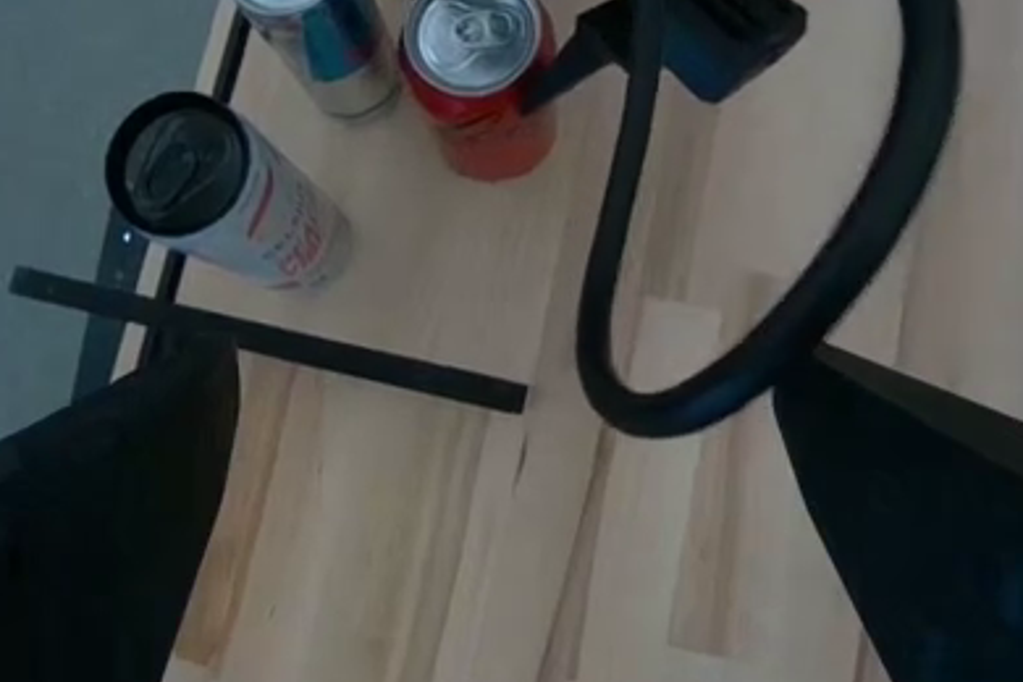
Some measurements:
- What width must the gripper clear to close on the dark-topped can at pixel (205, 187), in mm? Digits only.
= 51
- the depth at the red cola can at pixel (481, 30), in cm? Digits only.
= 33.5
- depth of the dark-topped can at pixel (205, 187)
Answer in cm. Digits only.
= 30.0
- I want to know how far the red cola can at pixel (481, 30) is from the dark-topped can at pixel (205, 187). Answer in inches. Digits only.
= 4.8
